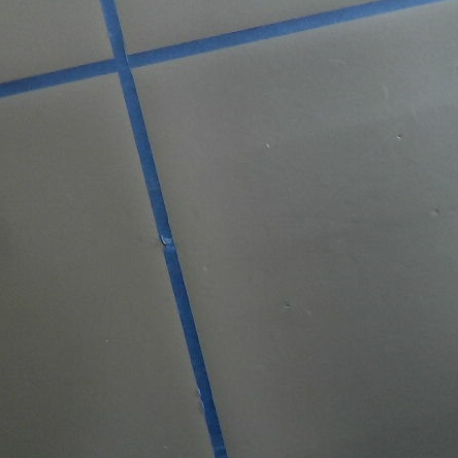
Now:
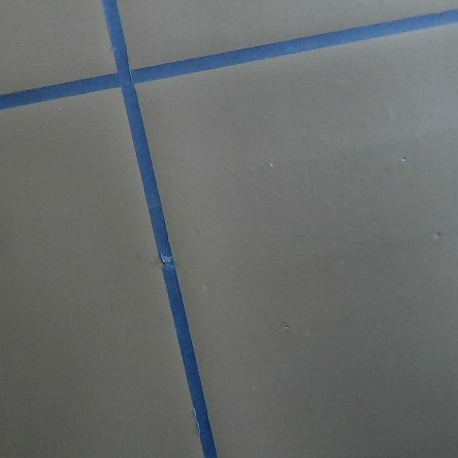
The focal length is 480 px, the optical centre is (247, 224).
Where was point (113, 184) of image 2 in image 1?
[113, 168]
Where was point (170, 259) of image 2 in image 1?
[171, 241]
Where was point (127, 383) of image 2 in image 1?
[131, 364]
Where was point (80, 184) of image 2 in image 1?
[80, 168]
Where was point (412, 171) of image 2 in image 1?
[408, 148]
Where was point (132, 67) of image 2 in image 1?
[128, 52]
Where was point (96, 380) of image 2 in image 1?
[100, 362]
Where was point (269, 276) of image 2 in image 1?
[269, 256]
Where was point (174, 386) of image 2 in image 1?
[178, 367]
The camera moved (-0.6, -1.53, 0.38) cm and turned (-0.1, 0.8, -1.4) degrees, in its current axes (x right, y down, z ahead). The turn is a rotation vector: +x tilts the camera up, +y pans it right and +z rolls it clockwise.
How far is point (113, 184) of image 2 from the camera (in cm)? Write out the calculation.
Match in image 1: (113, 168)
Lens distortion: small
With the camera's turn undone = (113, 168) rotated by (0.1, -0.8, 1.4) degrees = (107, 164)
Disparity in y = 164 - 184 = -20 px
Pixels from centre = 164 - 224 = -60 px
Depth = (focal length · move down - pixels from centre · move ahead) / disparity = (480 · (-1.53) - (-60) · 0.38) / (-20) = (-734.4 - (-22.8)) / (-20) = -711.6 / (-20) = 35.6 cm
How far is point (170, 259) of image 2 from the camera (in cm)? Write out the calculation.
Match in image 1: (171, 241)
Lens distortion: small
With the camera's turn undone = (171, 241) rotated by (0.1, -0.8, 1.4) degrees = (164, 238)
Disparity in y = 238 - 259 = -21 px
Pixels from centre = 238 - 224 = 14 px
Depth = (focal length · move down - pixels from centre · move ahead) / disparity = (480 · (-1.53) - 14 · 0.38) / (-21) = (-734.4 - 5.32) / (-21) = -739.72 / (-21) = 35.2 cm
